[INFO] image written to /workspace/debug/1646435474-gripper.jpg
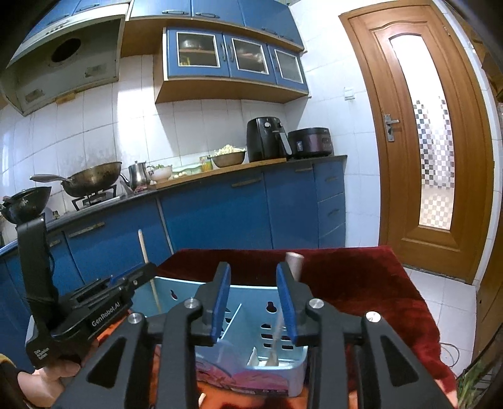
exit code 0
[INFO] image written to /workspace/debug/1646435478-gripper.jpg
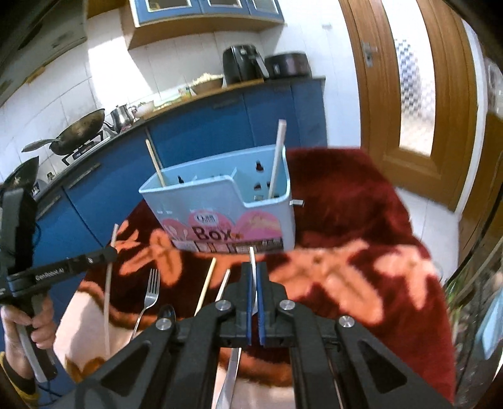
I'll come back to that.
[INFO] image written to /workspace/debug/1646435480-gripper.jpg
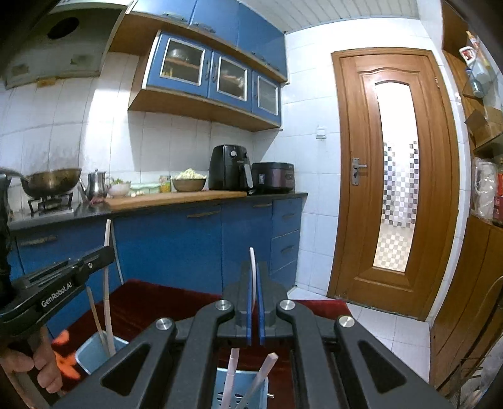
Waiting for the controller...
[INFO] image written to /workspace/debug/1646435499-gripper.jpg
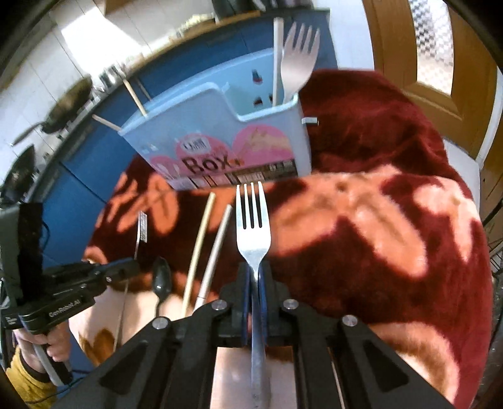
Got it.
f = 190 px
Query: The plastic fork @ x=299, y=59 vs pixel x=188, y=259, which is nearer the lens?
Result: The plastic fork @ x=299, y=59
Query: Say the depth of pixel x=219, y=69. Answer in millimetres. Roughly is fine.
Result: 147 mm
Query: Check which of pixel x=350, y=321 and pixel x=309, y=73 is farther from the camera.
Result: Pixel x=309, y=73
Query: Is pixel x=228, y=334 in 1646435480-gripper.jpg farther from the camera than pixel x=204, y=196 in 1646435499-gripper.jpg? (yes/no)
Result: No
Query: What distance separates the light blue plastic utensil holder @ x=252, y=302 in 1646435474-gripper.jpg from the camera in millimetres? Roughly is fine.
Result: 172 mm
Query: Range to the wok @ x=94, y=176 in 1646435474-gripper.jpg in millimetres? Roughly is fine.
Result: 555 mm
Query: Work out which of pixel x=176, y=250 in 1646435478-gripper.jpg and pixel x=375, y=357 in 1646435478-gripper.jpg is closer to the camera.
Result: Pixel x=375, y=357 in 1646435478-gripper.jpg
